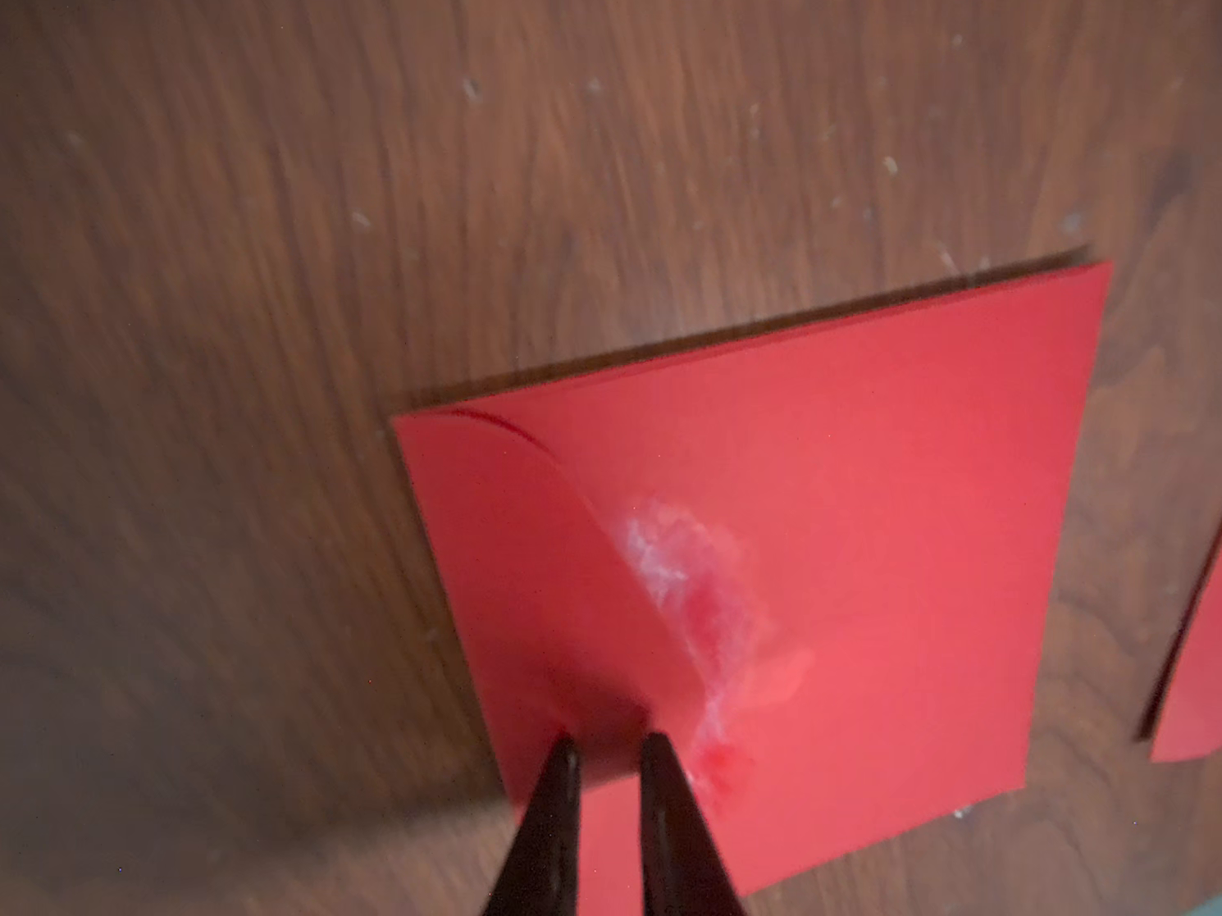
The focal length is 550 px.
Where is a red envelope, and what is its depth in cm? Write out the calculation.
Pixel: (861, 527)
Edge pixels: (471, 677), (1057, 545)
Apparent size = sqrt((1057 - 471)^2 + (677 - 545)^2) = 601 px
Actual size ≈ 10.9 cm
Distance = focal length * actual size / apparent size = 550 * 10.9 / 601 = 10.0 cm
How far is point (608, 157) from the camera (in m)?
0.069
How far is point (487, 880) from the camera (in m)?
0.101
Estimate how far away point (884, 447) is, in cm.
8.9
